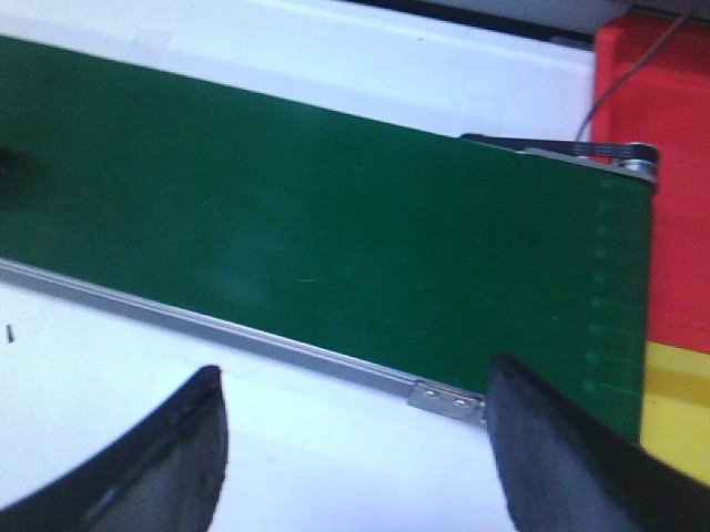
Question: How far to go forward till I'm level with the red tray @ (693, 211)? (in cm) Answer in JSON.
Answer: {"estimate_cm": 28.4}

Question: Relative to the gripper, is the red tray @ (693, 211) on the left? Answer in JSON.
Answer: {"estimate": false}

